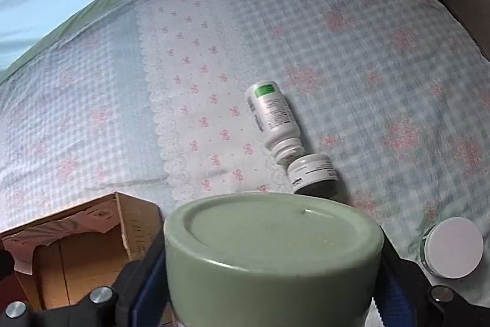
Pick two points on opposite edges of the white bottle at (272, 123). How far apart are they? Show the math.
True size ≈ 4.5 cm
Endpoints: (259, 129), (293, 115)
Size in the image = √((293 - 259)² + (129 - 115)²) = 37 px
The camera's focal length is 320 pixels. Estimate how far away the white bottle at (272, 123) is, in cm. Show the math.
Distance = focal length × true size / size in the image = 320 × 4.5 / 37 = 38.9 cm
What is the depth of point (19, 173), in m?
0.51
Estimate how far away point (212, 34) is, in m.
0.49
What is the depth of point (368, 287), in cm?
8.2
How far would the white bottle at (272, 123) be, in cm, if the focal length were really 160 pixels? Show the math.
Distance = focal length × true size / size in the image = 160 × 4.5 / 37 = 19.5 cm
